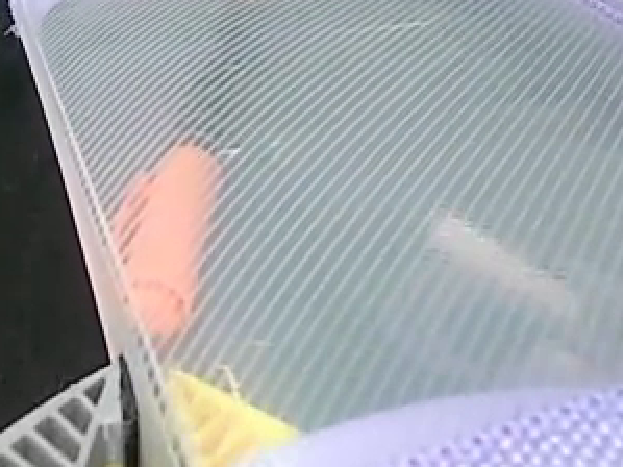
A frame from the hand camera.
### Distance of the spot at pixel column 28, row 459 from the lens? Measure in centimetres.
10.6 centimetres.

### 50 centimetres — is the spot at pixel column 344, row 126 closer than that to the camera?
Yes.

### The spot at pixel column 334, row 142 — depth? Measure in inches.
8.7 inches.

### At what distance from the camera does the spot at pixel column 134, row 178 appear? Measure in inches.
7.8 inches.

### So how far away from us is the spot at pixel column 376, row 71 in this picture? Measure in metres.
0.243 metres.

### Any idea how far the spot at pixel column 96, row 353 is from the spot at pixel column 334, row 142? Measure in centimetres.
8.8 centimetres.

